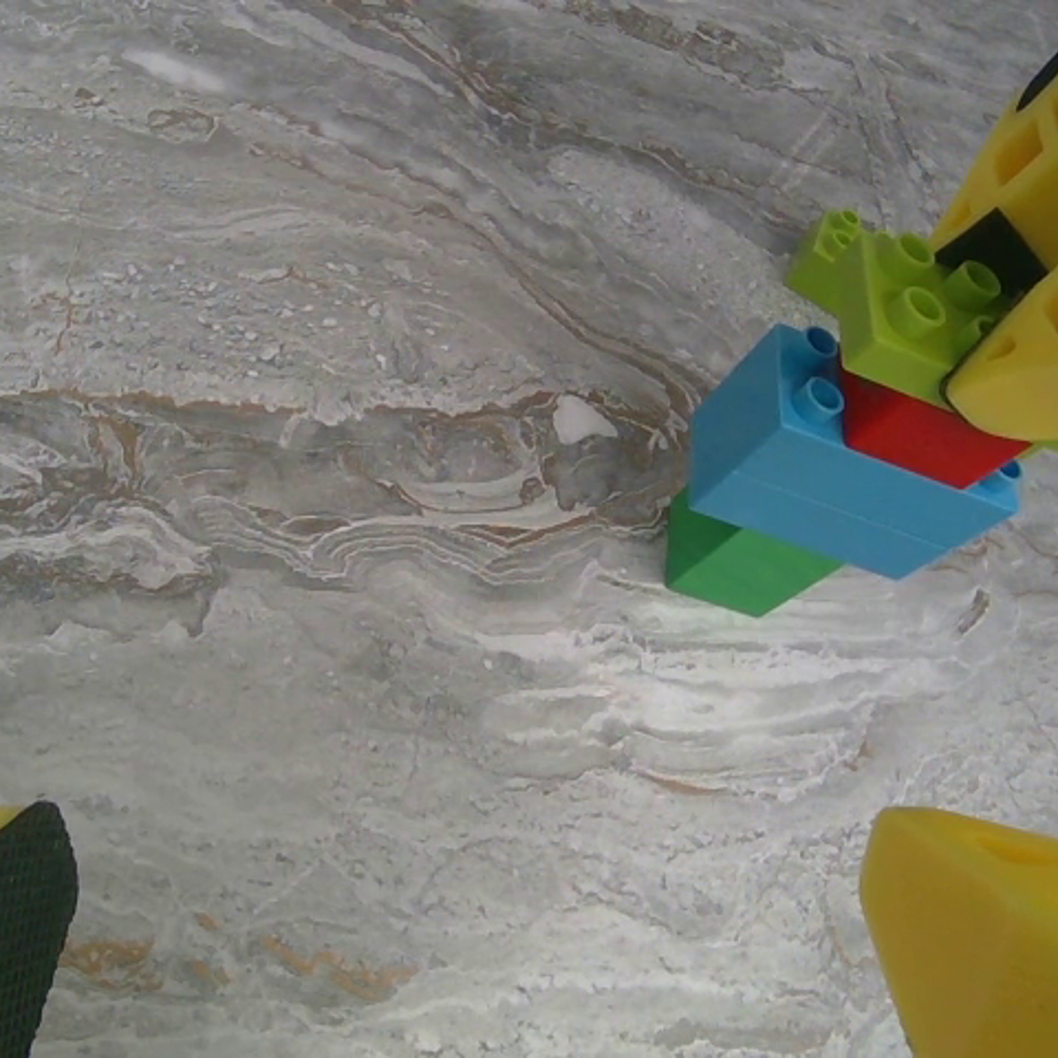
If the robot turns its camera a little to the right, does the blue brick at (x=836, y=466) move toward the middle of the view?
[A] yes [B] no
A
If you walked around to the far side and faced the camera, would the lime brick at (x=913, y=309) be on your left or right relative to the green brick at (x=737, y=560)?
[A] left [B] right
A
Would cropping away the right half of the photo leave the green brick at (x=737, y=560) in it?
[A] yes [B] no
B
